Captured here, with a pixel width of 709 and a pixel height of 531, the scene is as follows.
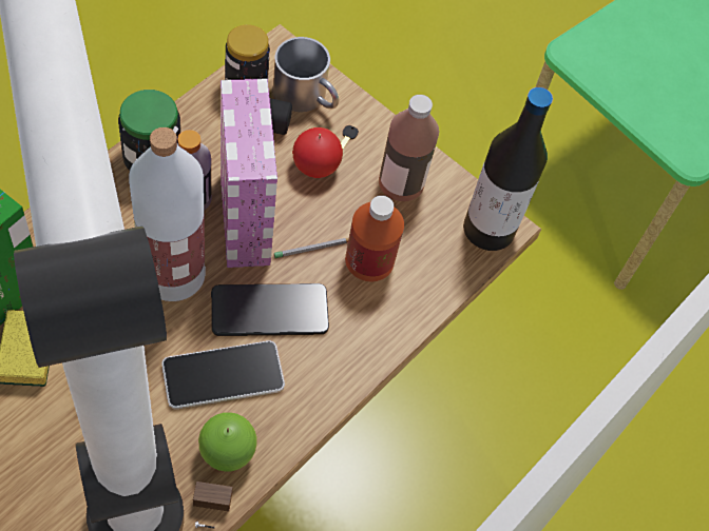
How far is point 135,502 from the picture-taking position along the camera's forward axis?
1199 mm

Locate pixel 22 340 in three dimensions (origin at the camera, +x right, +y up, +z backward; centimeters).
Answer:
(-42.7, -9.7, -144.7)

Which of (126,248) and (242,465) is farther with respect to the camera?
(242,465)

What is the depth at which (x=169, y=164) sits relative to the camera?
1302 mm

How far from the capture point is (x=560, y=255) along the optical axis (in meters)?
2.70

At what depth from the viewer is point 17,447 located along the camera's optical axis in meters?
1.41

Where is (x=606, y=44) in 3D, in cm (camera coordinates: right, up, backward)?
(53.4, 47.0, -243.1)

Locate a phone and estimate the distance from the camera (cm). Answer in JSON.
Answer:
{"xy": [223, 374], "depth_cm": 147.5}

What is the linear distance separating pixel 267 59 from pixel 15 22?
2.348 ft

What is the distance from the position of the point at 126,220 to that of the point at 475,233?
0.49 metres

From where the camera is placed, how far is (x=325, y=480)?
2360mm

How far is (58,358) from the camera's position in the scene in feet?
2.67

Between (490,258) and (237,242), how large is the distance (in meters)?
0.36

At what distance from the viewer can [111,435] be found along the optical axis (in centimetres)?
101.7

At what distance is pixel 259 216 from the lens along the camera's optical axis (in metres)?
1.46

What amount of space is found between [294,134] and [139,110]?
25.0 cm

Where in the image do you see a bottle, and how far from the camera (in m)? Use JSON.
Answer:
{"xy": [374, 239], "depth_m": 1.491}

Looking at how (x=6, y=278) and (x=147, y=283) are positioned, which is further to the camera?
(x=6, y=278)
